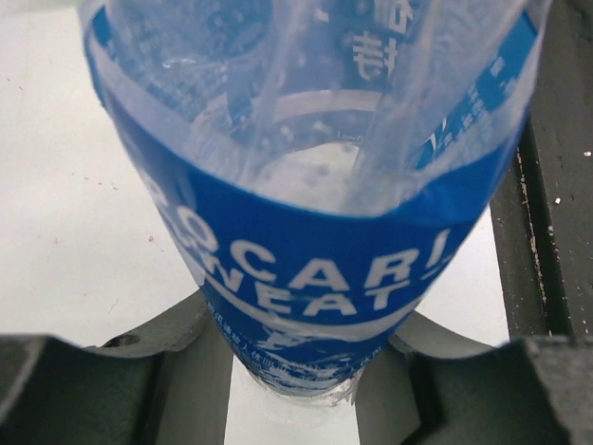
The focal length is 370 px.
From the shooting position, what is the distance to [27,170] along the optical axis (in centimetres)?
32.8

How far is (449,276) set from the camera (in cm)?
24.1

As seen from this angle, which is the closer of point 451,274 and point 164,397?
point 164,397

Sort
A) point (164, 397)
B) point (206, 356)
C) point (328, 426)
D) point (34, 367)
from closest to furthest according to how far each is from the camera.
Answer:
1. point (34, 367)
2. point (164, 397)
3. point (206, 356)
4. point (328, 426)

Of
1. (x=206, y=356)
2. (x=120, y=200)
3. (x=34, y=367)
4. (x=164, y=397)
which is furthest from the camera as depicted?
(x=120, y=200)

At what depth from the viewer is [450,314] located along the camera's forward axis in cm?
23.6

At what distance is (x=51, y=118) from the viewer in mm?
337

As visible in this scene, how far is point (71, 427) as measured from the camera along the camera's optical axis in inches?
1.64

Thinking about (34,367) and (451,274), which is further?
(451,274)

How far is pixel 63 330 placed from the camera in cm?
28.4

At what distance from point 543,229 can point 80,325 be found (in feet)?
1.11

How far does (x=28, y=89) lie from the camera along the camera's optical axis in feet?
1.15

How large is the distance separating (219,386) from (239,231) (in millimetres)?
84

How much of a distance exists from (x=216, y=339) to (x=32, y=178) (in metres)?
0.31

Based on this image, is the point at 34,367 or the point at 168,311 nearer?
the point at 34,367

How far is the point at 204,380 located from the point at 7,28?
458 mm

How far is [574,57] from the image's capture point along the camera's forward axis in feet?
0.84

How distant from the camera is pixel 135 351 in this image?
6.6cm

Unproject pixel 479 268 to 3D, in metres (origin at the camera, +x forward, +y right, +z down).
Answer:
(0.239, 0.119, 0.030)

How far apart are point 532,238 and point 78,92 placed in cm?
38.9

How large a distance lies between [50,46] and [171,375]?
0.41m

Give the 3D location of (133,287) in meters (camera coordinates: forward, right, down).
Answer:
(0.281, -0.124, 0.049)

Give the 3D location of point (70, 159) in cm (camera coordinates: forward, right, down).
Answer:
(32.1, -19.7, -5.5)
